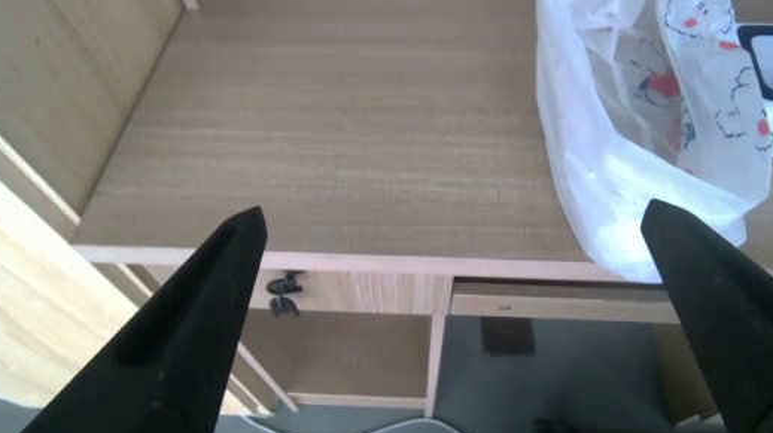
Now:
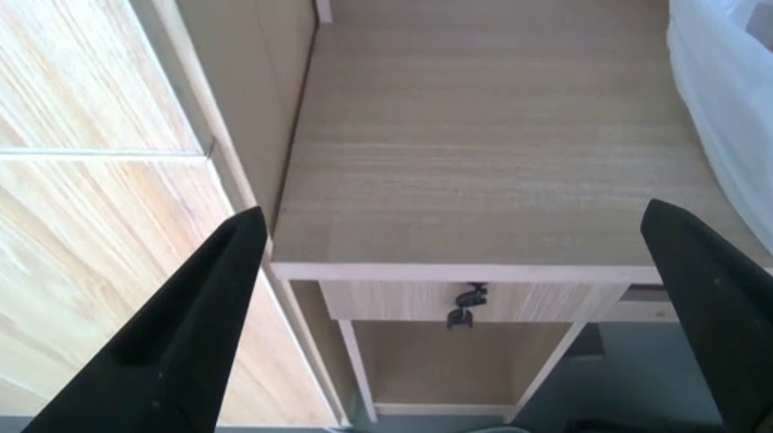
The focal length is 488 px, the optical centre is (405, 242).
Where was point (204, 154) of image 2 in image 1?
out of view
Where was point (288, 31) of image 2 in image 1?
[119, 17]
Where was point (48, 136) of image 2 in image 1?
out of view
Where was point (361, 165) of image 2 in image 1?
[185, 151]
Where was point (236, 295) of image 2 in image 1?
on the gripper
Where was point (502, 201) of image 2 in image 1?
[315, 188]
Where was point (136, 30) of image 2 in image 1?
out of view
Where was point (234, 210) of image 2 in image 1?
[10, 190]
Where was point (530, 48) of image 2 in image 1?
[392, 37]
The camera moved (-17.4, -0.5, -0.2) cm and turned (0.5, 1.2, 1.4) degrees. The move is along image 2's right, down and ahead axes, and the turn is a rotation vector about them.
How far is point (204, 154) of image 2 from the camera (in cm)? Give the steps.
In image 1: out of view, so can't triangulate
Estimated depth ≈ 30.1 cm
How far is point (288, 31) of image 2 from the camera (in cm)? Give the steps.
In image 1: (119, 17)
Lens distortion: small
Corrected for the turn = (119, 17) rotated by (-0.5, -1.2, -1.4) degrees = (101, 27)
Shift in x = 101 − 288 = -187 px
Pixels from centre = 101 − 405 = -304 px
Depth = (focal length × move right − pixels from centre × move ahead) ÷ shift = (488 × (-17.4) − (-304) × (-0.2)) ÷ (-187) = (-8491.2 − 60.8) ÷ (-187) = -8552 ÷ (-187) = 45.7 cm
